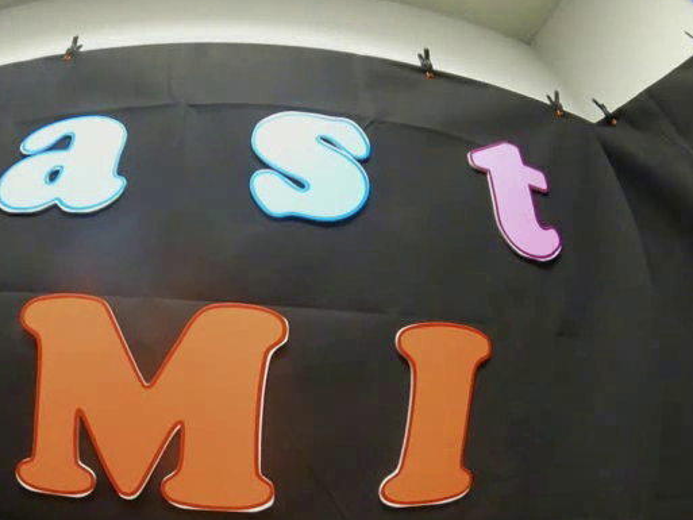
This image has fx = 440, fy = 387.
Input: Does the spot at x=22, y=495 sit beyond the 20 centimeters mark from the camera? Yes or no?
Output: Yes
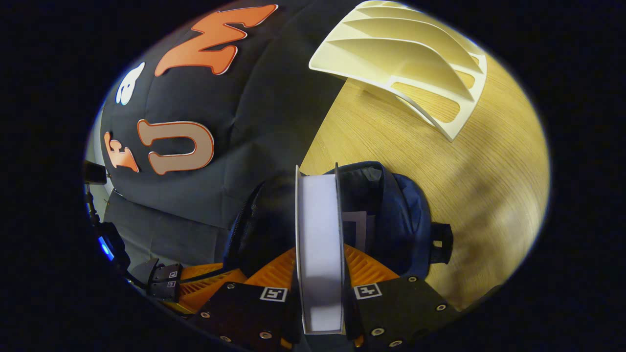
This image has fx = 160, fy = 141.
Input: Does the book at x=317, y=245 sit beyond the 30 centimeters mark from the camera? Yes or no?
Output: No
